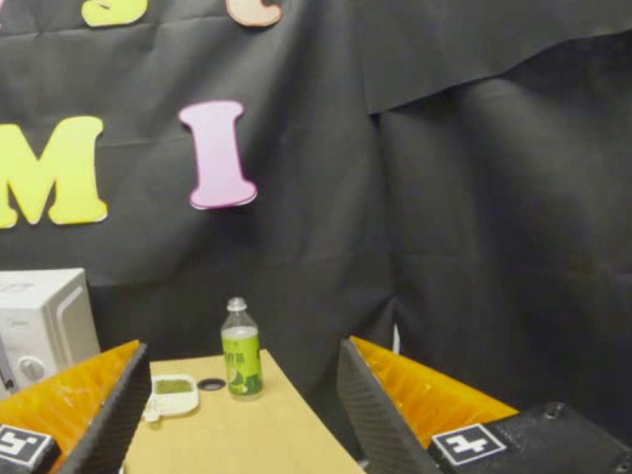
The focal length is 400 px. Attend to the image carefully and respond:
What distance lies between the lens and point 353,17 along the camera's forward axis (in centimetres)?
98.7

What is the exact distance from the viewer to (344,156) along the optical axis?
992mm

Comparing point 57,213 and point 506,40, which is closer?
point 506,40

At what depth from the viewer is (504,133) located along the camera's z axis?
66.0 cm

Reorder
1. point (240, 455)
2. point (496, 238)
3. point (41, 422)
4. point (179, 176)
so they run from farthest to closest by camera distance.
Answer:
point (179, 176) > point (496, 238) > point (240, 455) > point (41, 422)

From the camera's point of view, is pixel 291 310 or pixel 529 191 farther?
pixel 291 310

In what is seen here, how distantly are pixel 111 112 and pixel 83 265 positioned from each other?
43.7 centimetres

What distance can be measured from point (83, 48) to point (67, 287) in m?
0.71

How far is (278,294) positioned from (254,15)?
34.02 inches

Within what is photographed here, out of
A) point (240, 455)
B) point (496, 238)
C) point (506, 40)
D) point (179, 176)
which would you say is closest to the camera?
point (240, 455)

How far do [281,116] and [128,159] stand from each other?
404 mm

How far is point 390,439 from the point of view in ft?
0.31

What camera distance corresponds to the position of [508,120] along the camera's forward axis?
0.65 m

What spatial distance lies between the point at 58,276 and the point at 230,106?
1.982ft

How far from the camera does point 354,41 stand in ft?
3.26

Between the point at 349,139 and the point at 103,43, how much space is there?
0.72 metres

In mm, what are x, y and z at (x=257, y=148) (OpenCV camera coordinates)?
(-140, -243, 918)

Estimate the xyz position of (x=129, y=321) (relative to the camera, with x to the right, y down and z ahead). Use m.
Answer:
(-0.429, 0.240, 0.829)

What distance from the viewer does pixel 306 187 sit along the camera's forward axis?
3.212 feet

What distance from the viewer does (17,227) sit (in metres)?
0.74

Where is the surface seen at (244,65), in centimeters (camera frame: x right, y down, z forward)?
(-17.0, -50.4, 90.5)

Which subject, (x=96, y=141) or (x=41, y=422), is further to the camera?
(x=96, y=141)

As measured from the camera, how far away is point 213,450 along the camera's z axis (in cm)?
47.9
